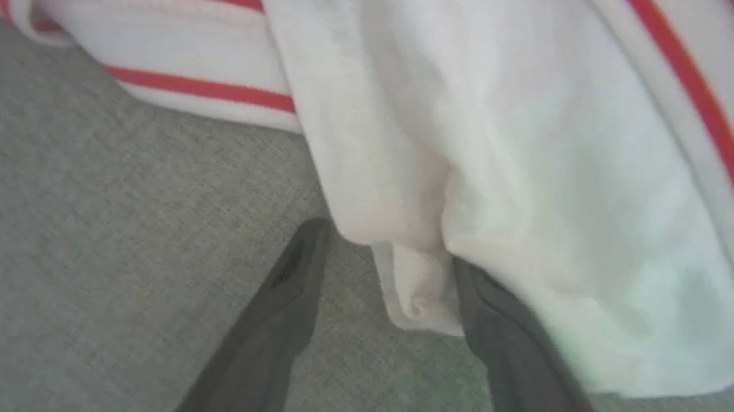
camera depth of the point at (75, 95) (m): 0.092
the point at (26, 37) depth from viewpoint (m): 0.093
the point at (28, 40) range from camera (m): 0.093
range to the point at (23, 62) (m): 0.092
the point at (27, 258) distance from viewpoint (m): 0.091
